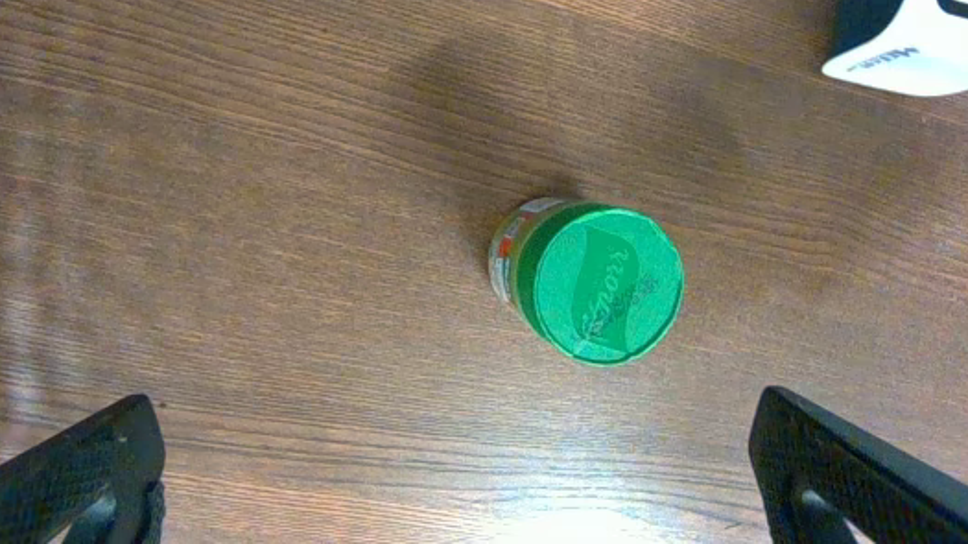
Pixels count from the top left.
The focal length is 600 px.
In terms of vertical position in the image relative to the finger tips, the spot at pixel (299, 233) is further up.
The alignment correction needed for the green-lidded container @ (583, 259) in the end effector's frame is 5 cm to the right and 5 cm down.
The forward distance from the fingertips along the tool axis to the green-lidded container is 14 cm.
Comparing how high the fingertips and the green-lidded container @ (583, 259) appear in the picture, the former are lower.
